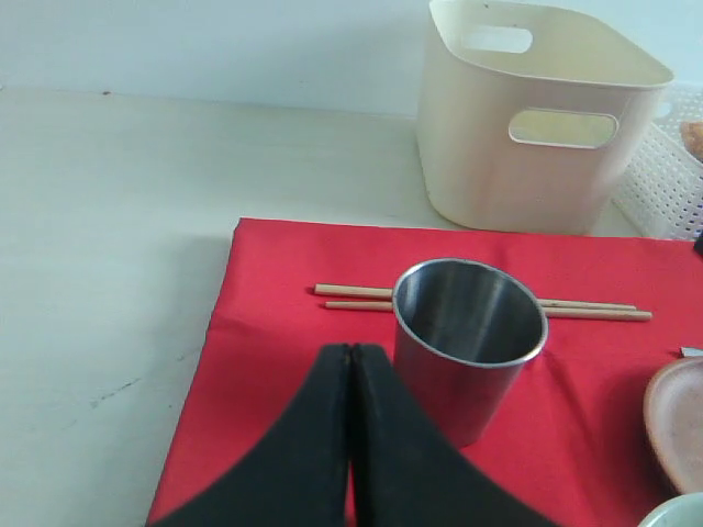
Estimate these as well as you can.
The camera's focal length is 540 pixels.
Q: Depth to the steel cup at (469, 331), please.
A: 313 mm
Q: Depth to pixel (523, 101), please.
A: 395 mm
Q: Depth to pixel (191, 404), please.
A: 290 mm
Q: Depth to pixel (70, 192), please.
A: 475 mm
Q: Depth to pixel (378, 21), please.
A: 603 mm
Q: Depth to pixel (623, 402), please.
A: 326 mm
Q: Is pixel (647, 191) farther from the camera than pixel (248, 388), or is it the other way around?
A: pixel (647, 191)
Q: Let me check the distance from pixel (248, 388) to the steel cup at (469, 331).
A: 130 mm
